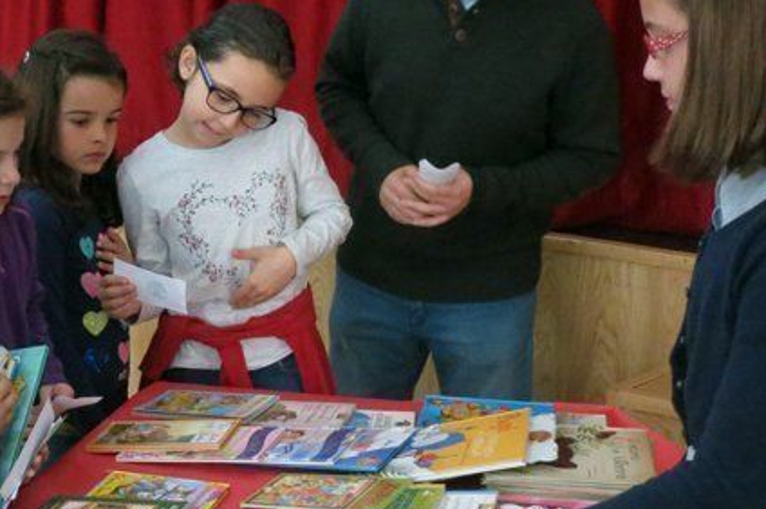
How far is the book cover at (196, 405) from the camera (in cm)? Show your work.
Endpoints: (141, 401), (271, 405)
Physical size ~ 21.2 cm
Apparent size = sqrt((271 - 141)**2 + (405 - 401)**2) = 130 px
Focal length ~ 1360 px
Depth = focal length * physical size / apparent size = 1360 * 21.2 / 130 = 221.8 cm
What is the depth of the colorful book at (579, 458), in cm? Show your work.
Endpoints: (484, 479), (655, 469)
Physical size ~ 23.4 cm
Apparent size = sqrt((655 - 484)**2 + (479 - 469)**2) = 171 px
Depth = focal length * physical size / apparent size = 1360 * 23.4 / 171 = 186.1 cm
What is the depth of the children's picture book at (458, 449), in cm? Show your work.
Endpoints: (390, 463), (529, 437)
Physical size ~ 19.9 cm
Apparent size = sqrt((529 - 390)**2 + (463 - 437)**2) = 141 px
Depth = focal length * physical size / apparent size = 1360 * 19.9 / 141 = 191.9 cm
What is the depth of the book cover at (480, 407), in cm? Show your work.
Endpoints: (418, 424), (557, 431)
Physical size ~ 21.5 cm
Apparent size = sqrt((557 - 418)**2 + (431 - 424)**2) = 139 px
Depth = focal length * physical size / apparent size = 1360 * 21.5 / 139 = 210.4 cm
